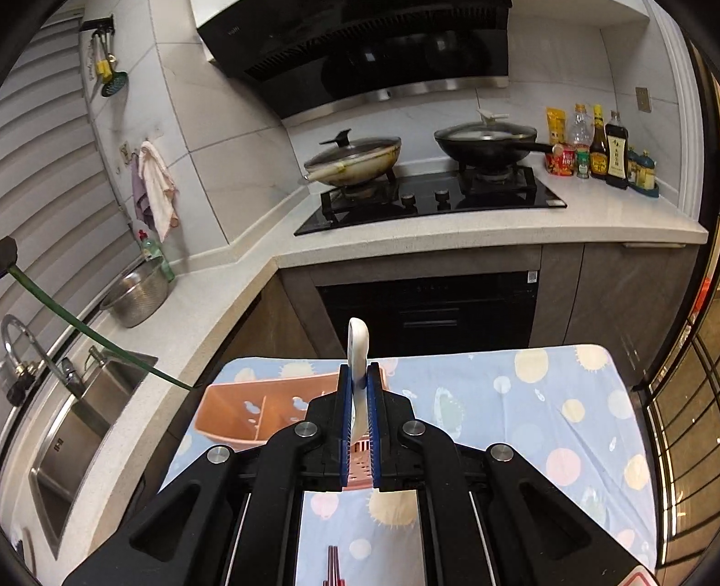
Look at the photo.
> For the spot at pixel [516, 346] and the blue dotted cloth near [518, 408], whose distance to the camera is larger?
Farther: the spot at pixel [516, 346]
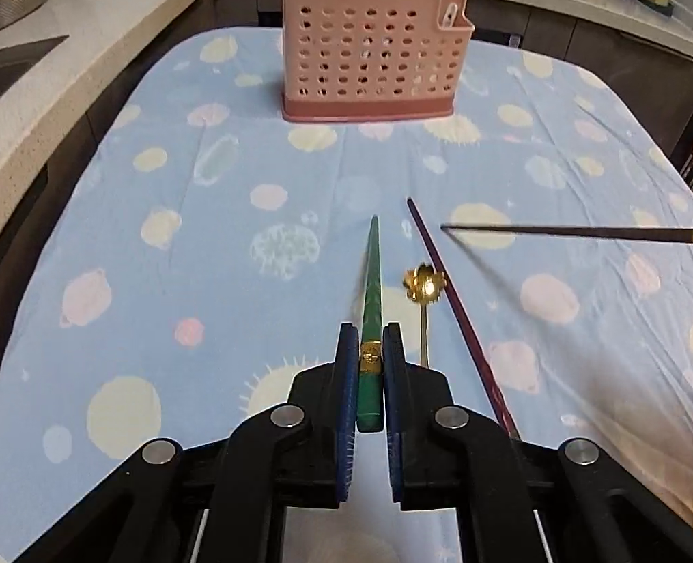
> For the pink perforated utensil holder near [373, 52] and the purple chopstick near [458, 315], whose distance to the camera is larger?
Farther: the pink perforated utensil holder
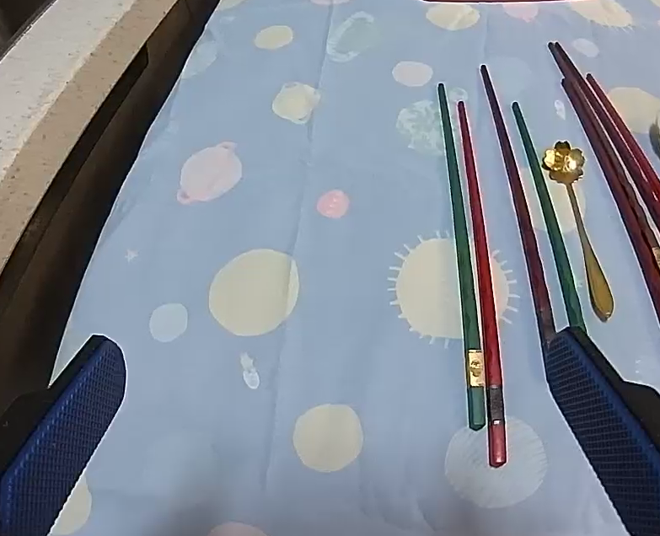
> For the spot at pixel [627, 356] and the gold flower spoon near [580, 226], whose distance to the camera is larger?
Farther: the gold flower spoon near [580, 226]
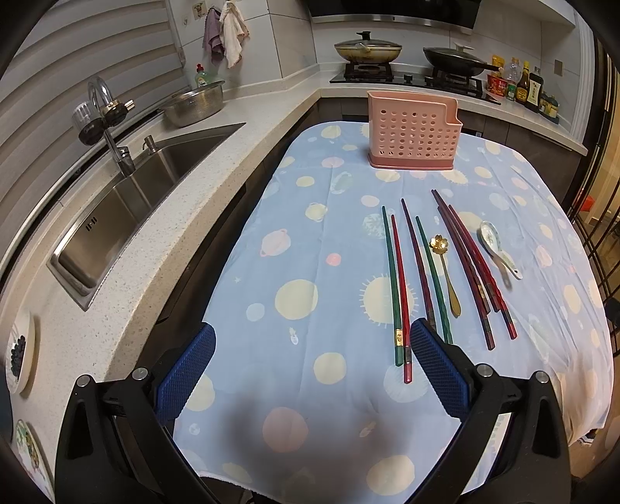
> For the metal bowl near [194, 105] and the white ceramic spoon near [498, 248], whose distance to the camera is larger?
Farther: the metal bowl
